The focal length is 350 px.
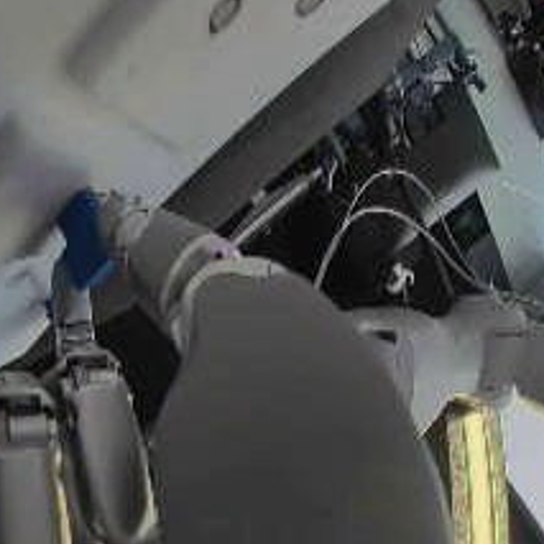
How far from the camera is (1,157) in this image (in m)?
0.071

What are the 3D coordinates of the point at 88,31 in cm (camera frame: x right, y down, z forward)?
(-4.1, -4.9, 7.0)

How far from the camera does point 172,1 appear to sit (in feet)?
0.251

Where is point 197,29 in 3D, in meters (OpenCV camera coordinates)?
(-0.018, -0.059, 0.095)

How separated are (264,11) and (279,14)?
0.012 m

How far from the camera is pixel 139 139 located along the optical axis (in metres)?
0.131

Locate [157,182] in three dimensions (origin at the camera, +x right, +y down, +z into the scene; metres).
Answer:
(-0.061, -0.041, 0.182)

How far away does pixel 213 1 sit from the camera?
0.291ft

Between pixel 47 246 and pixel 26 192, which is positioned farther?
pixel 47 246

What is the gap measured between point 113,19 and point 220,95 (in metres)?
0.081

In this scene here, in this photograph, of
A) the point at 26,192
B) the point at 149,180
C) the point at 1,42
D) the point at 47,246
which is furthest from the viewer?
the point at 149,180

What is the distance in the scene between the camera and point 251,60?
5.61 inches

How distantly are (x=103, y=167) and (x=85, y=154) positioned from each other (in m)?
0.016

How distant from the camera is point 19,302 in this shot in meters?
0.166

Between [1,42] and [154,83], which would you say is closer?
[1,42]

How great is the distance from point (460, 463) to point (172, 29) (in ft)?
2.893

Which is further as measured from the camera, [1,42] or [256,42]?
[256,42]

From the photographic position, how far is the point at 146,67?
91 millimetres

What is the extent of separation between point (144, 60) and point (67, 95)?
23 millimetres

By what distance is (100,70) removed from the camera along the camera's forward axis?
77 millimetres

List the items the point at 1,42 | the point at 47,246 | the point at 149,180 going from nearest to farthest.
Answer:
the point at 1,42
the point at 47,246
the point at 149,180

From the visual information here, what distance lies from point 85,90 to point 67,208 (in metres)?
0.047

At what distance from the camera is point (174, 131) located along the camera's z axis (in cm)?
14.4
